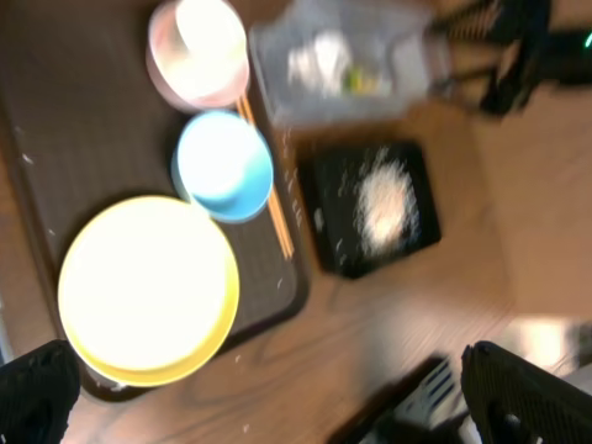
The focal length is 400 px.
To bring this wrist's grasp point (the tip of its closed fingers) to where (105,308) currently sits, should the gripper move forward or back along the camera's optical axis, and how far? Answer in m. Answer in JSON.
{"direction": "forward", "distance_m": 0.277}

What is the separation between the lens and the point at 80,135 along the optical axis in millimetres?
382

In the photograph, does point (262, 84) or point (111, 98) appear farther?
point (262, 84)

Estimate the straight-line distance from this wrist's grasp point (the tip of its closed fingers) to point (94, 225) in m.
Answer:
0.326

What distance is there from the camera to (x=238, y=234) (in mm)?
484

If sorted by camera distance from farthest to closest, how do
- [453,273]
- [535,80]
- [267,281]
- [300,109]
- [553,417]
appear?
[453,273] → [300,109] → [267,281] → [535,80] → [553,417]

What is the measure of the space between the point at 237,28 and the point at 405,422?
1.850ft

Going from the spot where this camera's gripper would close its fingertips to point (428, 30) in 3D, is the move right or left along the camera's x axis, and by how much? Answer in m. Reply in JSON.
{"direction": "right", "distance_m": 0.137}

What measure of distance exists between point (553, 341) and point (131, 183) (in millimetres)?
1080

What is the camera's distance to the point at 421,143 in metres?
0.708

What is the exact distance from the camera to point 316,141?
598 millimetres

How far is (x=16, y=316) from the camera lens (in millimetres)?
327

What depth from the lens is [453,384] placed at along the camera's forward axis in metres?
0.701

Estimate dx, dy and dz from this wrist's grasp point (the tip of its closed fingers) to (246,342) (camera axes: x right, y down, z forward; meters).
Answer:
(-0.052, 0.109, 0.379)

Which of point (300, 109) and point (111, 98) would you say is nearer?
point (111, 98)

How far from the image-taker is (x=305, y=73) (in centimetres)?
57.3

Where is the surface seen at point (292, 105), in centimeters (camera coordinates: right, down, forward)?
(-0.5, -16.5, 57.0)

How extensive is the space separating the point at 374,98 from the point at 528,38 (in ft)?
1.100

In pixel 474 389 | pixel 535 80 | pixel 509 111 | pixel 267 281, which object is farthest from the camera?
pixel 267 281

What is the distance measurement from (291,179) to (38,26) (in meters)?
0.335

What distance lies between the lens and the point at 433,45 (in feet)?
2.200

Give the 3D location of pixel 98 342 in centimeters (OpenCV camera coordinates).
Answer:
(-18.7, 11.4, 36.4)

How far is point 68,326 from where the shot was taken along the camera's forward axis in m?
0.342

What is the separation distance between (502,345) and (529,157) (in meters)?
0.402

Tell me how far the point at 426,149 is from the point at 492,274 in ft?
1.059

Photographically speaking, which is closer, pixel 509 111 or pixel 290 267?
pixel 509 111

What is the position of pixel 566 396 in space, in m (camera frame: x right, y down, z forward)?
(0.046, 0.030, 0.070)
